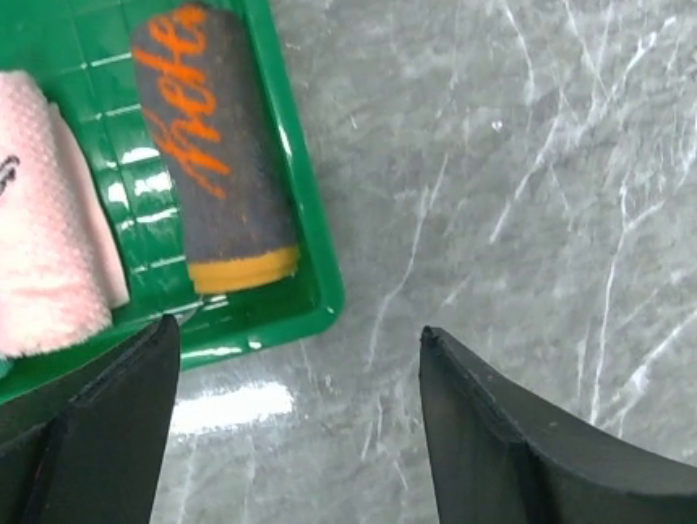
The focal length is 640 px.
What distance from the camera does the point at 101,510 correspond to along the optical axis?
9.8 cm

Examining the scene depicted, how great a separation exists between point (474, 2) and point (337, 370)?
223 millimetres

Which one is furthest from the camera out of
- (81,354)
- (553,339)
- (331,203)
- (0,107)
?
(553,339)

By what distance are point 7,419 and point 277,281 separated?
25.7cm

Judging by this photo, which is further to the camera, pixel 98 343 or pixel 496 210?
pixel 496 210

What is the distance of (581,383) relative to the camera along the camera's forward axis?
1.291 ft

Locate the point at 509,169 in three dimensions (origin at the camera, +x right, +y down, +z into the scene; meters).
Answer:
(0.093, -0.054, 0.372)

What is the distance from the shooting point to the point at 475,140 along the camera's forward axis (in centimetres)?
36.7

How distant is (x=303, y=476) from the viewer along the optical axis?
37.7 centimetres

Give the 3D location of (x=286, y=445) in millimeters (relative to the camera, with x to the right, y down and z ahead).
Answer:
(-37, 108, 373)

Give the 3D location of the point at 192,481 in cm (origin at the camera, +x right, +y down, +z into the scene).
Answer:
(-9.2, 12.8, 36.8)

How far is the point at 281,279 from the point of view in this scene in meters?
0.340

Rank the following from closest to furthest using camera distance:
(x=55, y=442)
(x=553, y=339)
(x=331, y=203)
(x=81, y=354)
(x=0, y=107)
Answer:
1. (x=55, y=442)
2. (x=0, y=107)
3. (x=81, y=354)
4. (x=331, y=203)
5. (x=553, y=339)

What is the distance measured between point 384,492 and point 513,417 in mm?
315

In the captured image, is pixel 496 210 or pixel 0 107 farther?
pixel 496 210

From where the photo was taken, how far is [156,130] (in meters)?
0.302

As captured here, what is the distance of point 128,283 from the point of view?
34.7cm

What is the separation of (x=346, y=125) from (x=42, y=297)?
0.182 metres

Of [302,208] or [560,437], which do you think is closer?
[560,437]

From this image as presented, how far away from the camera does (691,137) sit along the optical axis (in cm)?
38.4

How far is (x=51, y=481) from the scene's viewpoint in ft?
0.263

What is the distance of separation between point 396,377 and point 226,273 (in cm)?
13.1

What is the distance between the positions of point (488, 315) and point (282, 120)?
17.3cm
